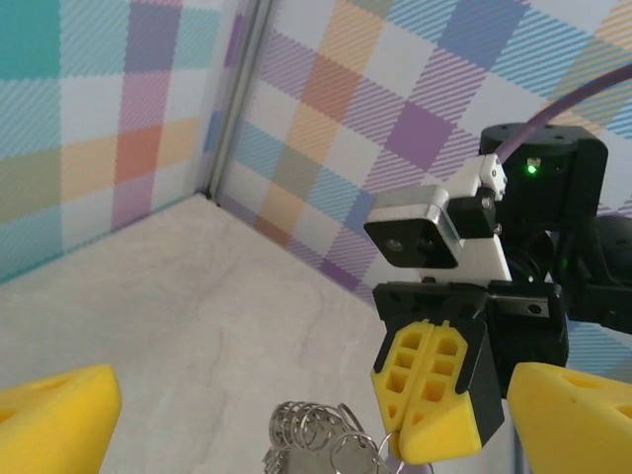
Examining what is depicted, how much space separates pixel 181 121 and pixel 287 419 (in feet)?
1.942

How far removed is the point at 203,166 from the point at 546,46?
0.623m

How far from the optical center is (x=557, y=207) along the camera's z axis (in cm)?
24.0

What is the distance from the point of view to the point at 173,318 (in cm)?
54.7

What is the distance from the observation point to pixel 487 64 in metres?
0.561

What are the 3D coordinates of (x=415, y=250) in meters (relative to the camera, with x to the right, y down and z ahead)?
(0.055, 0.006, 0.204)

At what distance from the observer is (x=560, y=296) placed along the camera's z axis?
0.191 metres

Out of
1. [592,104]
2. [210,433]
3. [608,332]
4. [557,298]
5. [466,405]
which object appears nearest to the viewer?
[466,405]

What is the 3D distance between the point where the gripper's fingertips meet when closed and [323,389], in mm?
490

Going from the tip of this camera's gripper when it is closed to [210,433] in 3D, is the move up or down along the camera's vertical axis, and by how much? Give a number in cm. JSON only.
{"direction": "down", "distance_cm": 19.0}

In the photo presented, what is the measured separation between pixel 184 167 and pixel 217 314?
31.4 centimetres

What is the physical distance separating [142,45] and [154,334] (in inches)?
15.09

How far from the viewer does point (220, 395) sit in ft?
1.592

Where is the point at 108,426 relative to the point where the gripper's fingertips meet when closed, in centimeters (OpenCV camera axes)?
(-4.8, 0.8, -0.4)

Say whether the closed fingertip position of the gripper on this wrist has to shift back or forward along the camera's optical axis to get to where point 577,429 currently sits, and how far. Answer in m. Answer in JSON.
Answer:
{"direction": "back", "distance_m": 0.022}

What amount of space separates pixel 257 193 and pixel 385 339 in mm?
655

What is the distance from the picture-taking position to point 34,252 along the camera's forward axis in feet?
1.749

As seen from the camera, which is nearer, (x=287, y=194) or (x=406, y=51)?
(x=406, y=51)

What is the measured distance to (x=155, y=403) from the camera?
1.472ft

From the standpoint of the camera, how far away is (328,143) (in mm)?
717

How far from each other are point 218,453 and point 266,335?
0.185 metres

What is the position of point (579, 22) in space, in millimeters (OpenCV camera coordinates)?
(349, -281, 499)

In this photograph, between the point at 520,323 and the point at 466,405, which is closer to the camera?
the point at 466,405

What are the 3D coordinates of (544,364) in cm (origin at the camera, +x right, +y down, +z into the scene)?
(5.4, 2.9, 8.8)

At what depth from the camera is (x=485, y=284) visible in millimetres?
220

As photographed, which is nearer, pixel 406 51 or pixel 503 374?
pixel 503 374

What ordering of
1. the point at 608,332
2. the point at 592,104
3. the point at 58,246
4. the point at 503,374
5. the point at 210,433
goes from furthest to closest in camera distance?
the point at 608,332 > the point at 58,246 > the point at 592,104 > the point at 210,433 > the point at 503,374
